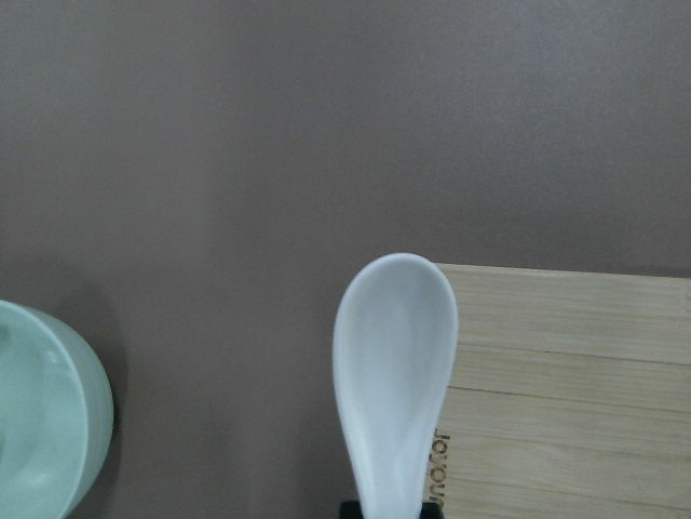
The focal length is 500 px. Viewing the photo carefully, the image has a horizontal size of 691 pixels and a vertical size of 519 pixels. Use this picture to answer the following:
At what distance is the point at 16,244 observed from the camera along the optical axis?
0.322 metres

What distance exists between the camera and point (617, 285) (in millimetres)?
256

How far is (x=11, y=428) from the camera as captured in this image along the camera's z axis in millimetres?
303

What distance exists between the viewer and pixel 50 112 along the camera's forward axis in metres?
0.327

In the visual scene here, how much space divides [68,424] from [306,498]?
0.491ft

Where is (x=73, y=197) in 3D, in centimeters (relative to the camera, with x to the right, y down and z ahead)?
(-17.4, -3.9, 31.8)

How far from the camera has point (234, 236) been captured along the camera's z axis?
0.979 ft

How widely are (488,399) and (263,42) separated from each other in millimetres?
245

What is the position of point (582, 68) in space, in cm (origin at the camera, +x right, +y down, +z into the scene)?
(13.1, -10.5, 27.6)

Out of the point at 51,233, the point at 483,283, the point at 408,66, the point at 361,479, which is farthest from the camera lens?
the point at 51,233

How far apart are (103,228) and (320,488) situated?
204 millimetres

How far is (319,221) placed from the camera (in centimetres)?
29.1

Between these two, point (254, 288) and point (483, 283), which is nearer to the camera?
point (483, 283)

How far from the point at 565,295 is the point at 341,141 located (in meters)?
0.150

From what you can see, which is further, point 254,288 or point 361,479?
point 254,288

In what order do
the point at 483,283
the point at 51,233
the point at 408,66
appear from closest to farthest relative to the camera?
the point at 483,283 < the point at 408,66 < the point at 51,233

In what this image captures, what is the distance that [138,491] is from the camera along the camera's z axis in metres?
0.294

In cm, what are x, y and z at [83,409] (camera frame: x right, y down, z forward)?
(-13.2, 7.6, 25.0)

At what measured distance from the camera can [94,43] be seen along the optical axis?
1.070 ft

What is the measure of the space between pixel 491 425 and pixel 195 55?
0.278 metres

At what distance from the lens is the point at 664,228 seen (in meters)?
0.262

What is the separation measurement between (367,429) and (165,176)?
0.727 ft

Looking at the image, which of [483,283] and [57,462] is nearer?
[483,283]
